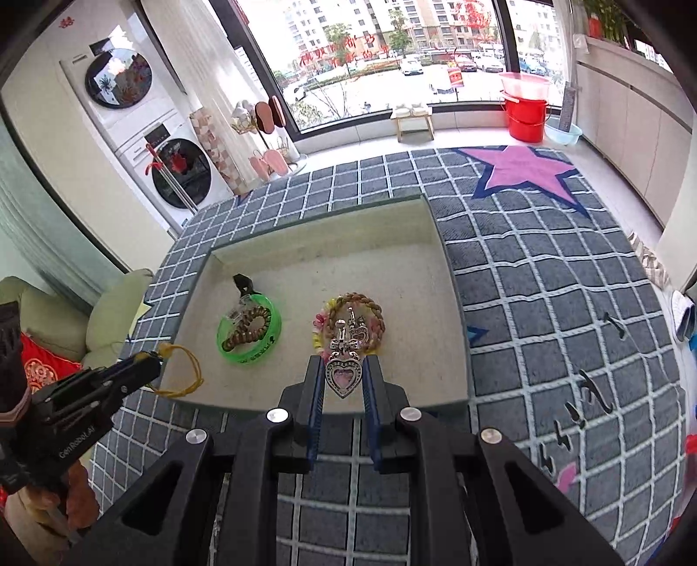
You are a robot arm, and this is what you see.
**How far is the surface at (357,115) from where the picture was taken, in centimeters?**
165.1 cm

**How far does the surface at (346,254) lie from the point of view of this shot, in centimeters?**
28.4 cm

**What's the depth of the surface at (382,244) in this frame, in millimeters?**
276 mm

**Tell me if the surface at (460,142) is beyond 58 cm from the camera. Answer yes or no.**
yes

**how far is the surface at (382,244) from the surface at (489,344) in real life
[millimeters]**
149 mm

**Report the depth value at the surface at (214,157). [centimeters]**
157.6 cm

